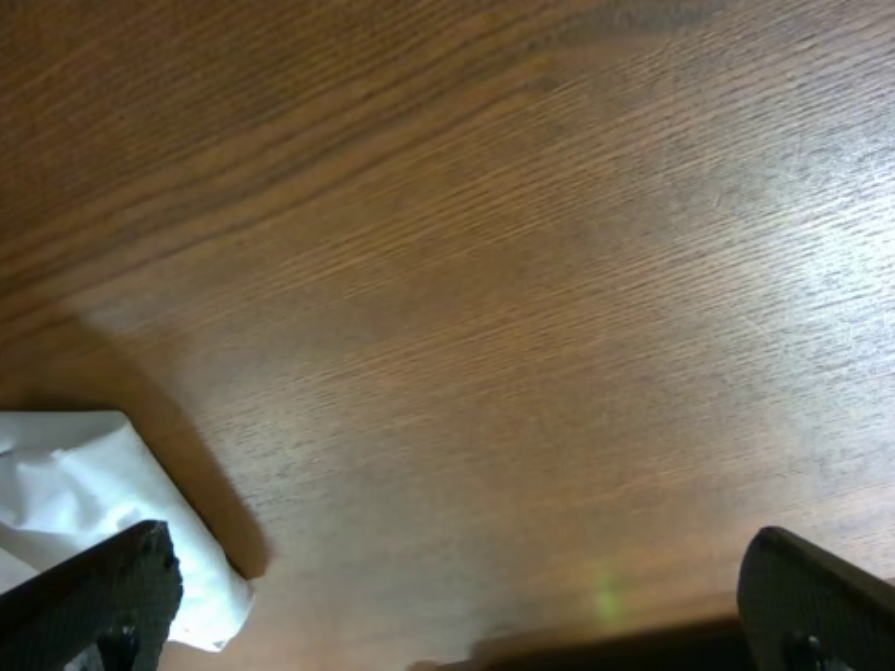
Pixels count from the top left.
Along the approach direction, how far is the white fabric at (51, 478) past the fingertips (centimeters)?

About 13.6 centimeters.

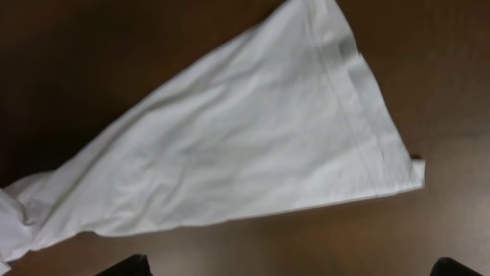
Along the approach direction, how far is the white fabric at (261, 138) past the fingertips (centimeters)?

About 26.4 centimeters.

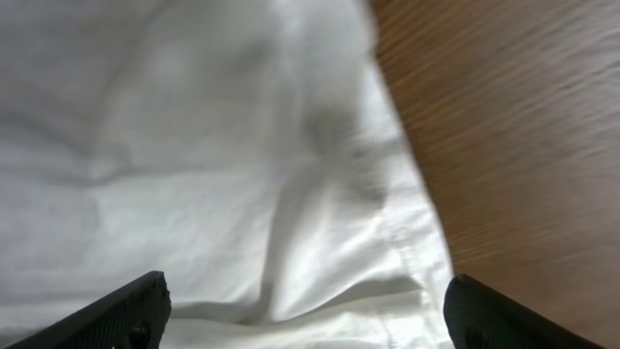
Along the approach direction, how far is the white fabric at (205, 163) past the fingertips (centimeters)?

About 5.0 centimeters.

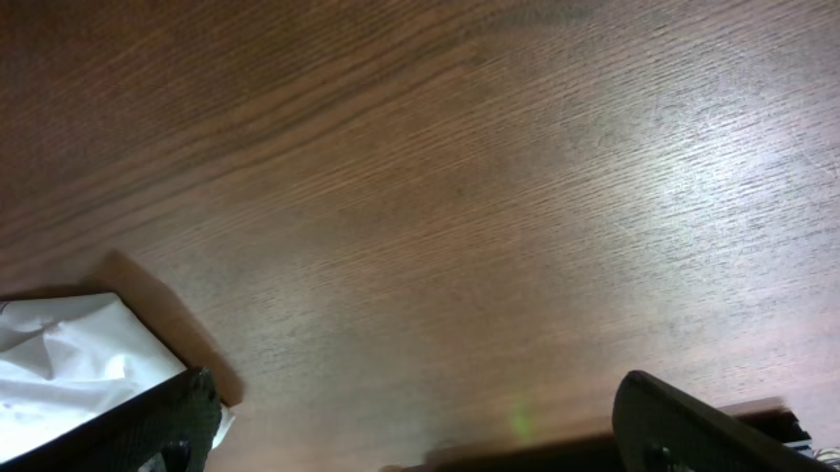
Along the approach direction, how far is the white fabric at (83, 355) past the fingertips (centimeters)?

About 13.7 centimeters.

